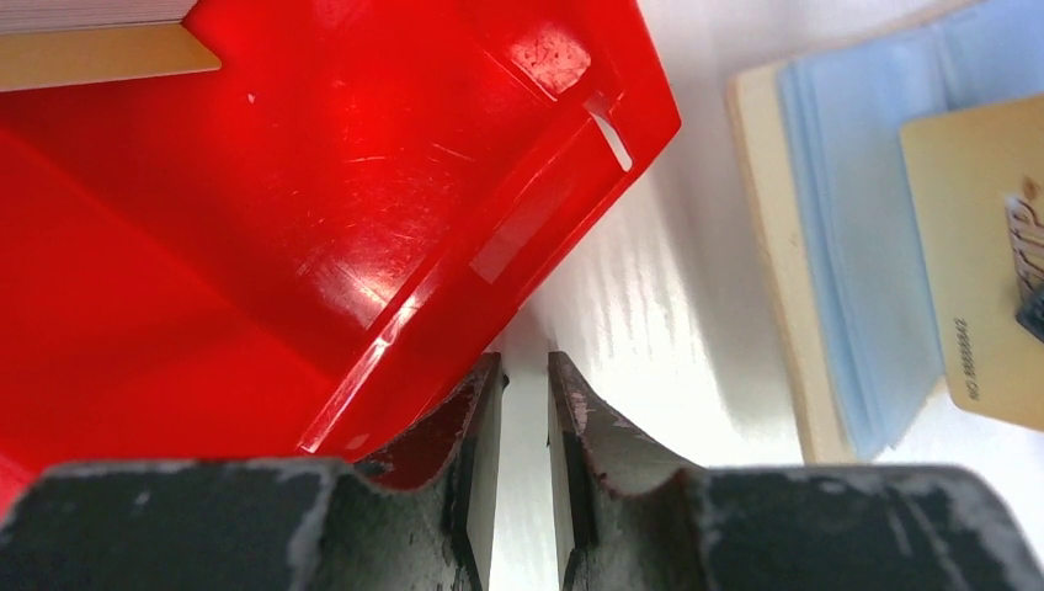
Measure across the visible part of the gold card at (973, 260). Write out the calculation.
Actual size ≈ 7.9 cm
Edges: (973, 110), (973, 411)
Size in pixels = 411 - 110 = 301 px
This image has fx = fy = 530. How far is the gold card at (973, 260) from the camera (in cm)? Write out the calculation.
Distance = focal length * actual size / size in pixels = 530 * 7.9 / 301 = 13.9 cm
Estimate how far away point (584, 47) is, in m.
0.140
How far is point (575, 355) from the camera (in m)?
0.154
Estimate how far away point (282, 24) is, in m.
0.140
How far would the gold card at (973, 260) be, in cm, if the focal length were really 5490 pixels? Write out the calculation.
Distance = focal length * actual size / size in pixels = 5490 * 7.9 / 301 = 144.1 cm
